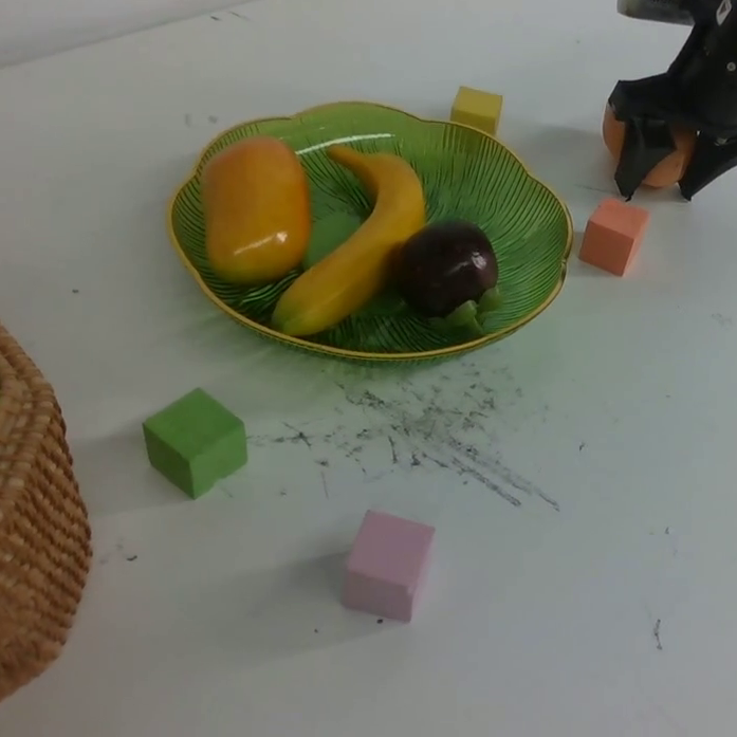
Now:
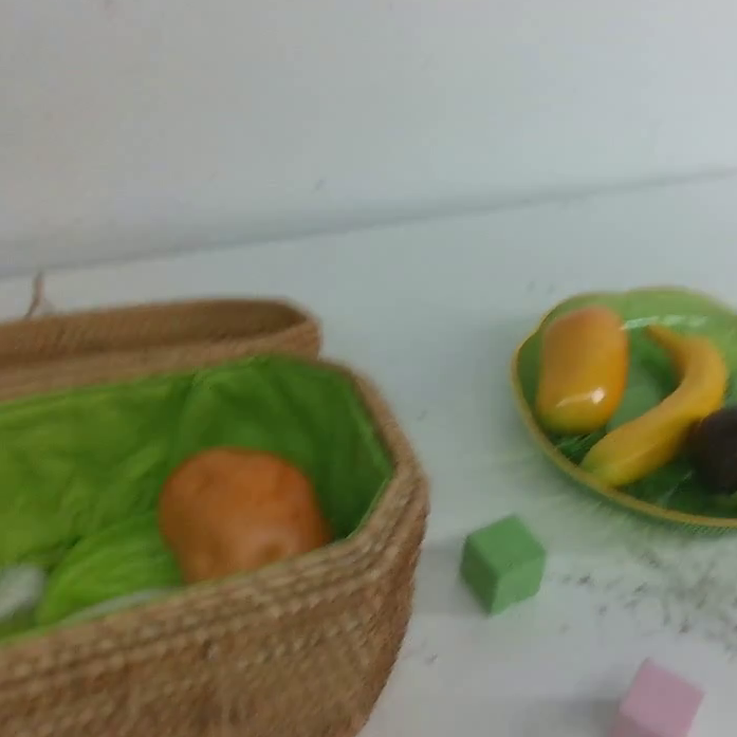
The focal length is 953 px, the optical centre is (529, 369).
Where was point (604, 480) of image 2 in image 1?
[300, 330]
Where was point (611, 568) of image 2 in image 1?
[326, 420]
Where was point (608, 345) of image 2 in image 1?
[280, 179]
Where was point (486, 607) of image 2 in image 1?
[187, 490]
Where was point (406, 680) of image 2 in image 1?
[102, 596]
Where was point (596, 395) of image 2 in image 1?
[279, 236]
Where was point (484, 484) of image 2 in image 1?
[169, 357]
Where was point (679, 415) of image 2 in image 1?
[375, 244]
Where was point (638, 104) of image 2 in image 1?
out of view
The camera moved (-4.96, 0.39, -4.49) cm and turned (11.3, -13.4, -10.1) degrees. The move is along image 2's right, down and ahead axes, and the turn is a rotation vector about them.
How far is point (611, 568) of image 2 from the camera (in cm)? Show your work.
Match in image 1: (326, 420)
Lens distortion: small
With the camera's turn undone = (326, 420) rotated by (-11.3, 13.4, 10.1) degrees = (527, 592)
Disparity in x = 527 - 611 = -84 px
Pixels from centre = 527 - 529 = -2 px
Depth = (focal length * move right - pixels from centre * move ahead) / disparity = (953 * (-4.96) - (-2) * (-4.49)) / (-84) = (-4726.88 - 8.98) / (-84) = -4735.86 / (-84) = 56.4 cm
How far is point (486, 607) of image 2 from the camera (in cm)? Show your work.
Match in image 1: (187, 490)
Lens distortion: small
With the camera's turn undone = (187, 490) rotated by (-11.3, 13.4, 10.1) degrees = (383, 633)
Disparity in x = 383 - 486 = -103 px
Pixels from centre = 383 - 529 = -146 px
Depth = (focal length * move right - pixels from centre * move ahead) / disparity = (953 * (-4.96) - (-146) * (-4.49)) / (-103) = (-4726.88 - 655.54) / (-103) = -5382.42 / (-103) = 52.3 cm
